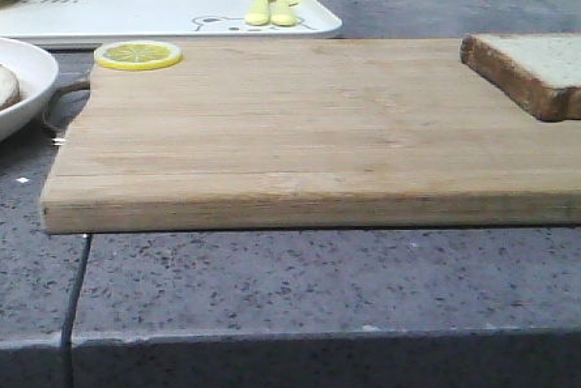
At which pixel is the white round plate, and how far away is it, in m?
(35, 73), 0.394 m
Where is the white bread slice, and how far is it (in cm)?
(549, 89), 32.0 cm
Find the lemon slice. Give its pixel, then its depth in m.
(166, 55), 0.412 m
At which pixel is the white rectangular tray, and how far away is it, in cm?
(247, 16), 57.0 cm
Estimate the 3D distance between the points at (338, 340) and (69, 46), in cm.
35.4
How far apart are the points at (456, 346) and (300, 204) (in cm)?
7.7
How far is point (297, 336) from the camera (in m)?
0.208
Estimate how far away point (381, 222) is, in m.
0.261
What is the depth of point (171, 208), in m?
0.256
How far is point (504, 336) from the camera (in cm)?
21.1
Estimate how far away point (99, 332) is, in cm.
20.6
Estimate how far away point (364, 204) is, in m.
0.258
